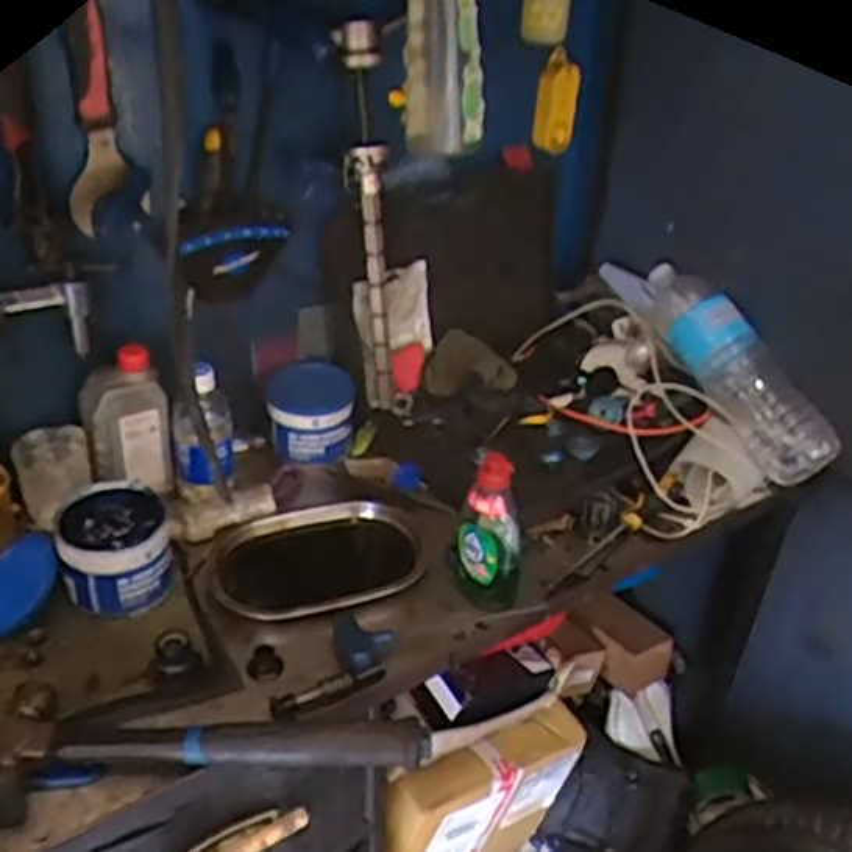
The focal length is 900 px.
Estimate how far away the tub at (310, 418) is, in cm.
107.7
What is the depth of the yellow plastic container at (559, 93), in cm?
110.3
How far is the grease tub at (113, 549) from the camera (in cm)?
86.3
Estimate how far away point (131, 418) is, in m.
0.912
